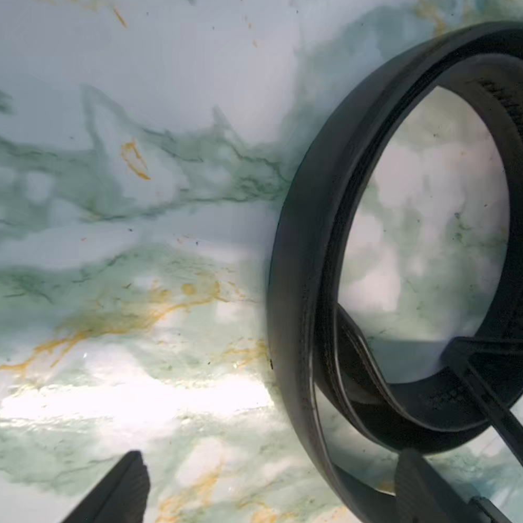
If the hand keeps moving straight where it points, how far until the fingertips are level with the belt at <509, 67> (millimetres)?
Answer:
94mm
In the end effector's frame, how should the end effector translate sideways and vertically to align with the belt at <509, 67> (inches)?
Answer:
3.8in to the right, 3.6in up
